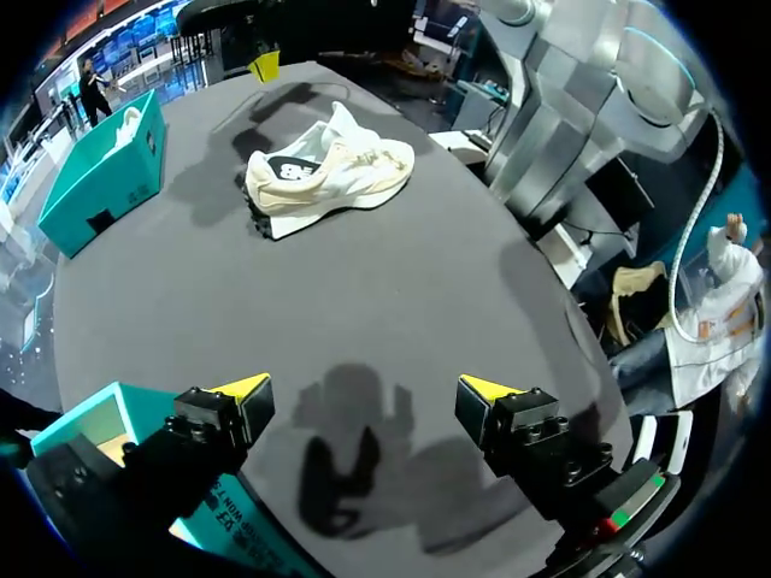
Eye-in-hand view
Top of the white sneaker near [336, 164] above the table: 13 cm
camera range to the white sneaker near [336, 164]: 30 cm
